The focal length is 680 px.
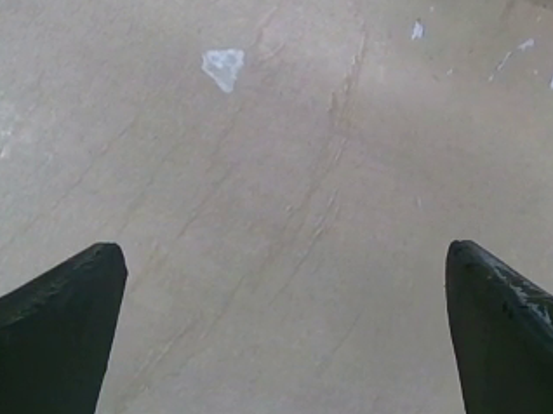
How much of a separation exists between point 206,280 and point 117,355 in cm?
4.0

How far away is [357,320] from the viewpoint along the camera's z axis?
27.3 centimetres

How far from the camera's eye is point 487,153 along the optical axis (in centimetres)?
28.7

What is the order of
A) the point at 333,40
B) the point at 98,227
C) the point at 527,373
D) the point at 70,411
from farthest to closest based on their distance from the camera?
the point at 333,40
the point at 98,227
the point at 70,411
the point at 527,373

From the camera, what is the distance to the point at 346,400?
0.272 m

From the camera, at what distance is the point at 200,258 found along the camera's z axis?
258 millimetres

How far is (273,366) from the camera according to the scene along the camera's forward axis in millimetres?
264

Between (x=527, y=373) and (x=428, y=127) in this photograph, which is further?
(x=428, y=127)

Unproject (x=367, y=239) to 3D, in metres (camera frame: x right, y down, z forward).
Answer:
(0.037, 0.013, 0.274)

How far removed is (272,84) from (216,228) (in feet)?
0.197

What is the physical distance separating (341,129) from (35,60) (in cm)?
11.8

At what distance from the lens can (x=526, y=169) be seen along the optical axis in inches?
11.49

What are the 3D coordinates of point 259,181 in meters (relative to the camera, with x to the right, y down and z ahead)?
(-0.006, -0.010, 0.263)

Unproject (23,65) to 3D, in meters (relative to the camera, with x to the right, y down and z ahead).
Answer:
(-0.090, -0.051, 0.242)

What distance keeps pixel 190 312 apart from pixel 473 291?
0.496 feet

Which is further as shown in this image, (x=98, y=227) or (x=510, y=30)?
(x=510, y=30)

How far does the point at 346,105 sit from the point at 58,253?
12.3cm

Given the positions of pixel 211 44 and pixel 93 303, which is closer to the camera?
pixel 93 303

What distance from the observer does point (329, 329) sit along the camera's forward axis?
27.0 centimetres

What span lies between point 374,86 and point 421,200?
0.051 metres

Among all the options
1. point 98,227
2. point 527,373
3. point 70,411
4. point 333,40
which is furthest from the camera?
point 333,40

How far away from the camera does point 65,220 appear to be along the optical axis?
24.6 cm

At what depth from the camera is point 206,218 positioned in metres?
0.258
